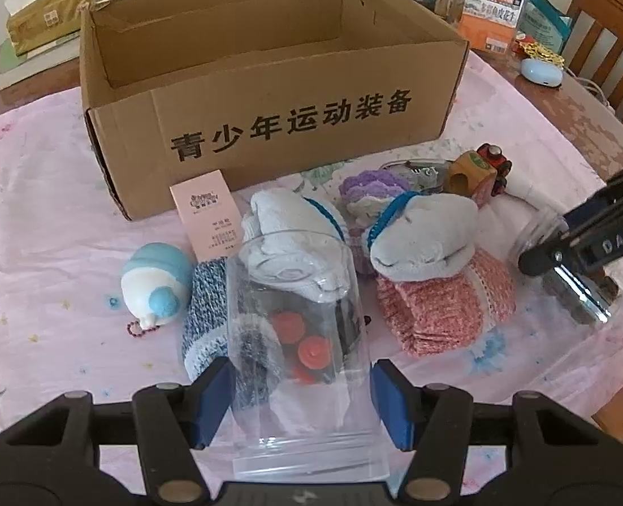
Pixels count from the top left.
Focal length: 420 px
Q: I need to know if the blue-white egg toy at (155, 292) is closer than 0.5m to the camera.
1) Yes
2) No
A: 1) Yes
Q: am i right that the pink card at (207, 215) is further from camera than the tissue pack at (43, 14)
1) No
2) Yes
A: 1) No
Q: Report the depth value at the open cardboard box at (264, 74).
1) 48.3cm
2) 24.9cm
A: 2) 24.9cm
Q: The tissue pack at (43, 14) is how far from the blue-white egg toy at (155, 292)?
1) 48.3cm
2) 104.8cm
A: 1) 48.3cm
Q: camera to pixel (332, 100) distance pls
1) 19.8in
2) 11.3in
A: 2) 11.3in
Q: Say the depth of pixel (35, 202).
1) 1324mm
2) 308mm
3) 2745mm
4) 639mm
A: 2) 308mm
